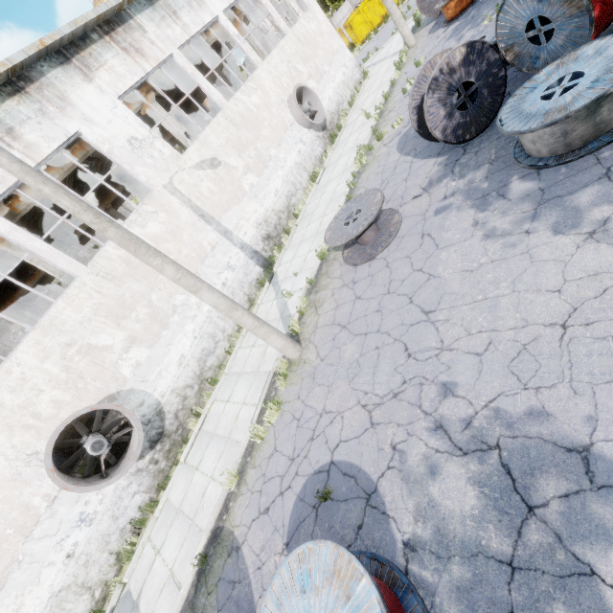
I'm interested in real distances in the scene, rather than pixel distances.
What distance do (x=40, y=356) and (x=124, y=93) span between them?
959 cm

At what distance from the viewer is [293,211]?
607 inches

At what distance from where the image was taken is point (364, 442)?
5328 mm

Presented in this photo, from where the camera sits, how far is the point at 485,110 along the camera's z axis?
770 centimetres

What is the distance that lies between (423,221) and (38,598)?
1331 centimetres

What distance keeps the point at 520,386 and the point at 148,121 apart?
32056 millimetres

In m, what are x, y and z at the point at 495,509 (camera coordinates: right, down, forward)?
(2.21, 2.36, 3.58)

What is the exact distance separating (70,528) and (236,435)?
4966mm

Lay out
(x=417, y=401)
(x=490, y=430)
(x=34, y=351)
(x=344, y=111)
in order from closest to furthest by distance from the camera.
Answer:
(x=490, y=430), (x=417, y=401), (x=34, y=351), (x=344, y=111)

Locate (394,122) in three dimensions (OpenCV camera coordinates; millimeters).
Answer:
(3717, -7820, 13000)

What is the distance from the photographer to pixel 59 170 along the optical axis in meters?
11.8

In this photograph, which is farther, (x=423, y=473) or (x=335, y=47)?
(x=335, y=47)

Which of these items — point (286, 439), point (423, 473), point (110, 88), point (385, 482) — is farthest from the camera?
point (110, 88)

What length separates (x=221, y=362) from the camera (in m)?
11.6

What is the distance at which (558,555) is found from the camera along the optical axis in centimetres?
304

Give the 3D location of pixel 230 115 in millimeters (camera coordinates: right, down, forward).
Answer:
(-3455, -8670, 13906)

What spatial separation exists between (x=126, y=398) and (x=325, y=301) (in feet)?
22.3

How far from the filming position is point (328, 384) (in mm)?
6828

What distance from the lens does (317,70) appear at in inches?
739

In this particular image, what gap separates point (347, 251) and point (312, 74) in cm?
1514

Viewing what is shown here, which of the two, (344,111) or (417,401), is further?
(344,111)

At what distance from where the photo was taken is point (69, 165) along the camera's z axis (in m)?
12.0
